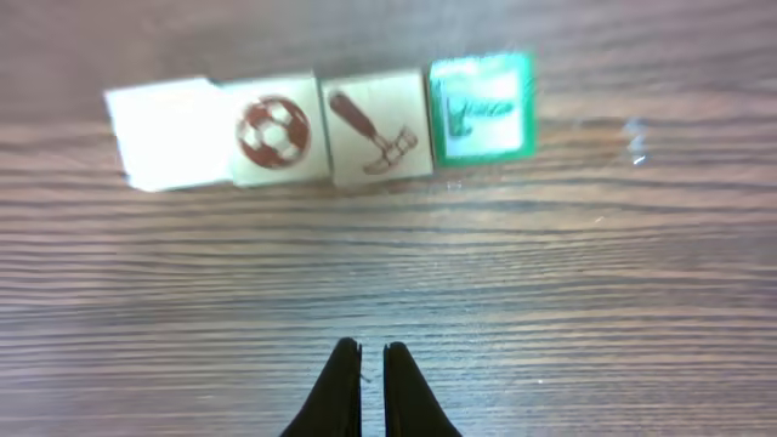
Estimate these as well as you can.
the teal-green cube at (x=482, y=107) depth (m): 0.114
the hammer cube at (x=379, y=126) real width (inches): 1.2
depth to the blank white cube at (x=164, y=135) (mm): 117
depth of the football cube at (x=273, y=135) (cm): 11.6
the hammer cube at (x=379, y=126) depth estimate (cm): 11.6
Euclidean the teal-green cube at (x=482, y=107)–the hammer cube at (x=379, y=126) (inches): 1.2
